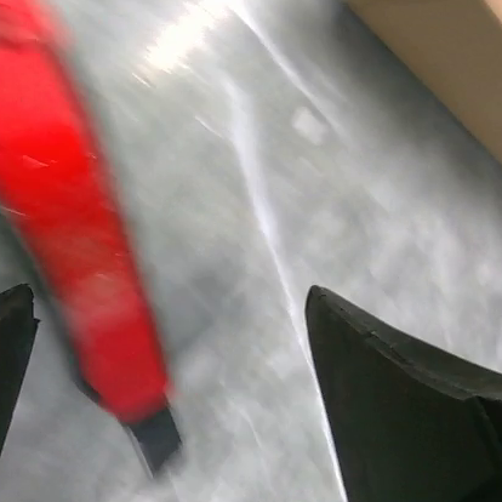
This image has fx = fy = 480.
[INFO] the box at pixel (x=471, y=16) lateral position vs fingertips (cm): right 8
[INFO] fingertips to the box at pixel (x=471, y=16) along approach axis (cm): 4
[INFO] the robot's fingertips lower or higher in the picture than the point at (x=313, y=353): higher
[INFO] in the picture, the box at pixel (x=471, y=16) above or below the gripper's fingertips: above
